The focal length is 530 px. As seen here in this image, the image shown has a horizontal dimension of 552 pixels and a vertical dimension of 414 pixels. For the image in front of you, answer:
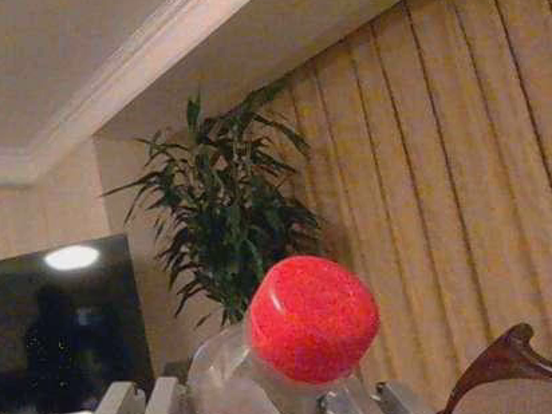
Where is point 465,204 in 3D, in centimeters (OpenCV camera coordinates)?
(79.2, -0.5, 229.9)

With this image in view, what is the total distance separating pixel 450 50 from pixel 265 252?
116.4cm

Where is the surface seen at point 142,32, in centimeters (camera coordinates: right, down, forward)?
(-60.4, -78.2, 238.4)

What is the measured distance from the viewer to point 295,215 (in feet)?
7.496

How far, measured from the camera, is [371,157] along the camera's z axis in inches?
102.17

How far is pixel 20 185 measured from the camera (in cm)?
318.3

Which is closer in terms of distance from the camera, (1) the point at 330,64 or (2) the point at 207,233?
(2) the point at 207,233

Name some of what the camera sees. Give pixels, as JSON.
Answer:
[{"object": "red cap", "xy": [311, 318]}]

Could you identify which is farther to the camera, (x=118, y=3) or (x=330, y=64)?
(x=330, y=64)

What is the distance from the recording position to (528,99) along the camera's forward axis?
2154 mm

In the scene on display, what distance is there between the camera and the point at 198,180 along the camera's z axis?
7.950 ft

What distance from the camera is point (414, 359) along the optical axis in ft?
8.035

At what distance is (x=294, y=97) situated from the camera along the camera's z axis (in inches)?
115.04

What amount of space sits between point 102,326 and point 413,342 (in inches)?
57.54

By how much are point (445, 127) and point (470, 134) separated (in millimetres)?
117

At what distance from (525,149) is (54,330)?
216.0 cm

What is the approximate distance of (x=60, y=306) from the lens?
2.371 metres
